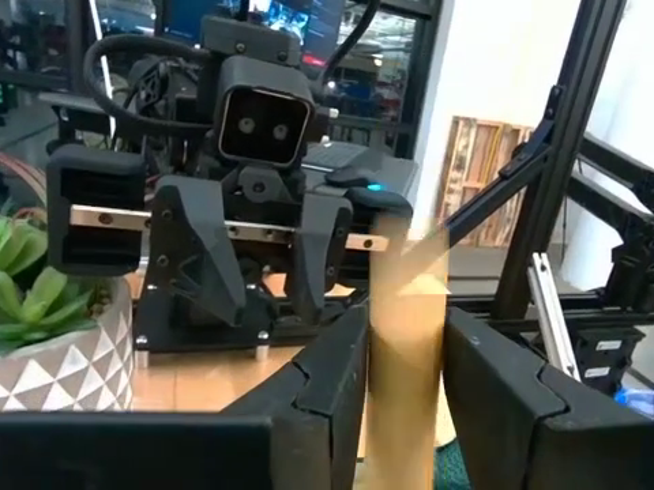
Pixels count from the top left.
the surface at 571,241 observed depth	324 centimeters
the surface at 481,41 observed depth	306 centimeters
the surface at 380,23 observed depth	323 centimeters
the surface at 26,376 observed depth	21 centimeters
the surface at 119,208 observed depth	22 centimeters
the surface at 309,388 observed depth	6 centimeters
